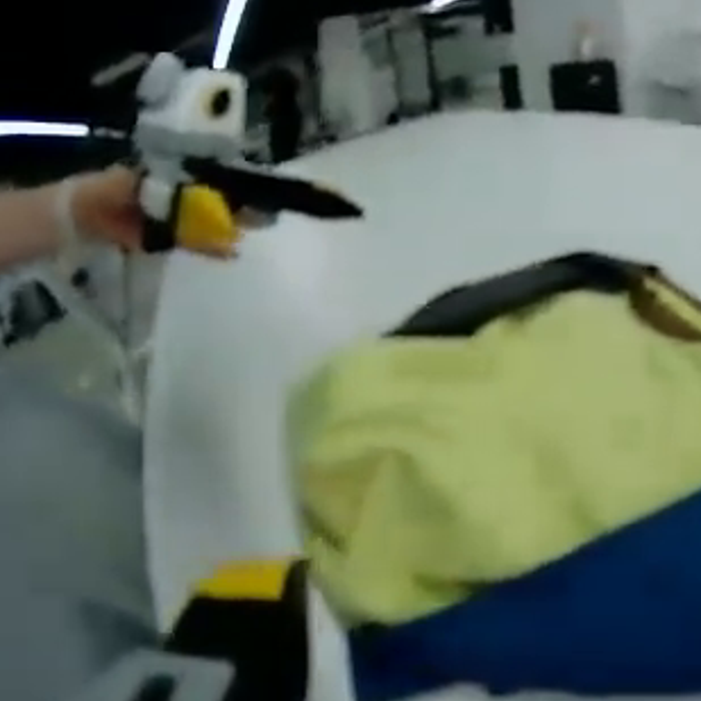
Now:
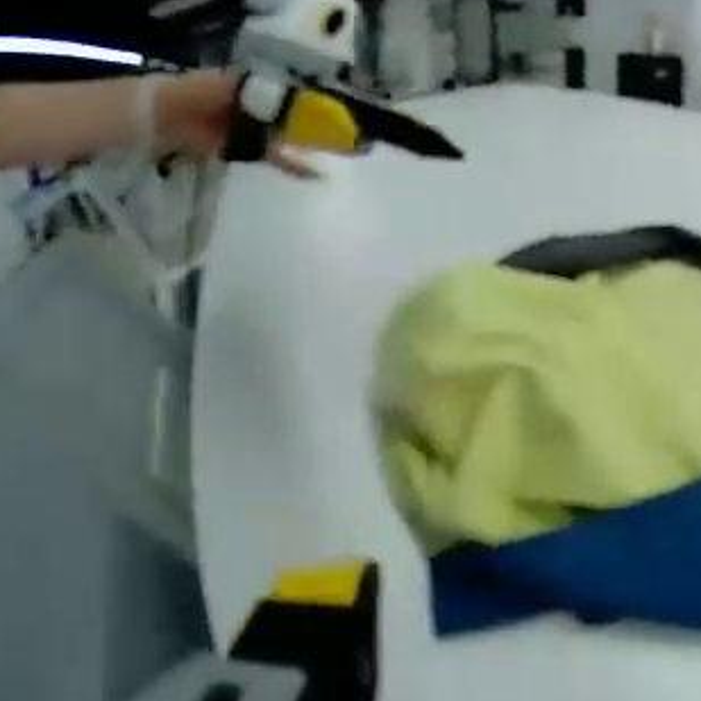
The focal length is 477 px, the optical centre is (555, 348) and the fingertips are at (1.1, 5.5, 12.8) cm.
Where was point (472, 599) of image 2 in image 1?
[386, 674]
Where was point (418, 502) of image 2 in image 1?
[327, 585]
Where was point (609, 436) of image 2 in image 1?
[502, 503]
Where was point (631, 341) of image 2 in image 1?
[533, 392]
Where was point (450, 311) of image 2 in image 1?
[327, 399]
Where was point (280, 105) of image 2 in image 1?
[170, 204]
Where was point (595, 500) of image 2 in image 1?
[488, 573]
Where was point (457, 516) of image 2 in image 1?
[357, 600]
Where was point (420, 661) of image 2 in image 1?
out of view
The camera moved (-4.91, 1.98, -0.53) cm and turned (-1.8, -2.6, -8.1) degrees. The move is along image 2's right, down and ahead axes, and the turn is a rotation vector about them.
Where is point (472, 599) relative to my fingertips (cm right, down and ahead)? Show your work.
In image 1: (386, 674)
Lens distortion: too large to triangulate
Depth ≈ 17.3 cm
Right of the camera ≈ -3.4 cm
Down from the camera ≈ 10.2 cm
From the fingertips = (right, down, depth) − fingertips = (-3.4, 10.2, 17.3) − (1.1, 5.5, 12.8) = (-4.5, 4.7, 4.5) cm
Between the fingers? no
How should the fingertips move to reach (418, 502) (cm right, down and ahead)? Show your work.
In image 1: (327, 585)
Lens distortion: too large to triangulate
Depth ≈ 20.0 cm
Right of the camera ≈ -6.2 cm
Down from the camera ≈ 6.9 cm
From the fingertips = (right, down, depth) − fingertips = (-6.2, 6.9, 20.0) − (1.1, 5.5, 12.8) = (-7.3, 1.4, 7.2) cm
Between the fingers? no
